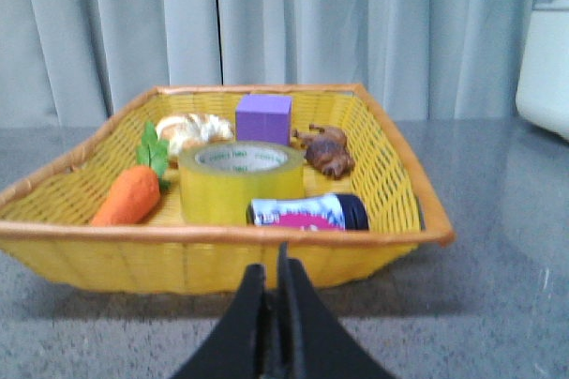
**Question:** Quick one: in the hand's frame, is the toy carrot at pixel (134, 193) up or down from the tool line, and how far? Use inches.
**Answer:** 3.4in down

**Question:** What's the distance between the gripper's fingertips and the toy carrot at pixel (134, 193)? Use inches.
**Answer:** 11.8in

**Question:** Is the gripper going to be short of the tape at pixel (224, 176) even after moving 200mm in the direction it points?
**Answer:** yes

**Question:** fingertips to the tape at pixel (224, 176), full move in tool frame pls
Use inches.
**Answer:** 1.5in left, 2.3in down, 9.3in forward

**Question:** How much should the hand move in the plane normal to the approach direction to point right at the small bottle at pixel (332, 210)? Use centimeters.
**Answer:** 4.0cm right, 6.3cm down

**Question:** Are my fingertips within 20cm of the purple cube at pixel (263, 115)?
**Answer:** no

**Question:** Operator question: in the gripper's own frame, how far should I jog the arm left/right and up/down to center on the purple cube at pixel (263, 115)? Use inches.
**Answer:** 0.3in left, 2.0in down

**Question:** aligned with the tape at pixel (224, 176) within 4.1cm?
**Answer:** no

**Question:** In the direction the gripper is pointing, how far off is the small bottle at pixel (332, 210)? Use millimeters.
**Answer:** 184mm

